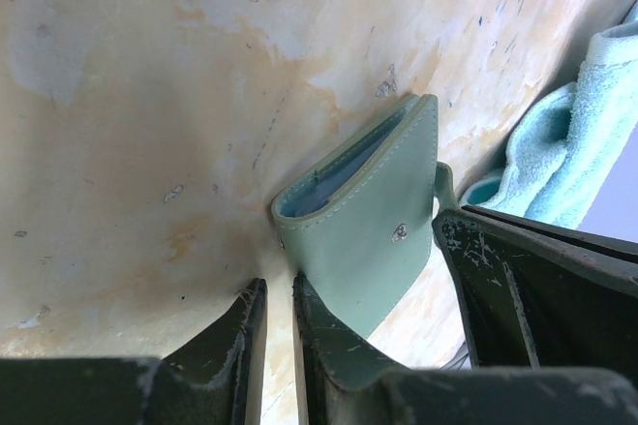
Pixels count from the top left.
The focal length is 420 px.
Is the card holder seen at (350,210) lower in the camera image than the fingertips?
no
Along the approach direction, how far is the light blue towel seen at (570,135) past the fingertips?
15 centimeters
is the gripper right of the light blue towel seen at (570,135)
no
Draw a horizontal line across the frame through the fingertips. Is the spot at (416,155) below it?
no
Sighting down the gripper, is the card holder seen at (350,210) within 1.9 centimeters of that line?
no
